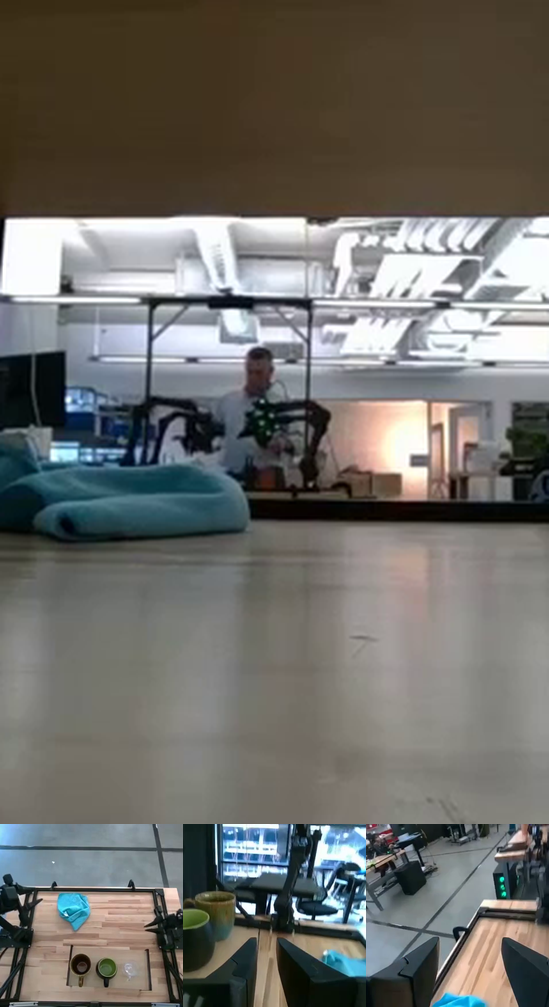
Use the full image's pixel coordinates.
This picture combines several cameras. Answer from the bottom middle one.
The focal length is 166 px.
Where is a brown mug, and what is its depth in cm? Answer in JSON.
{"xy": [215, 911], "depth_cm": 37.9}
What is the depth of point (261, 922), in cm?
86.7
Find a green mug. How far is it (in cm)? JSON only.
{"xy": [186, 938], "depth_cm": 27.7}
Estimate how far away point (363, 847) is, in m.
3.43
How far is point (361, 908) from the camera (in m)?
3.65
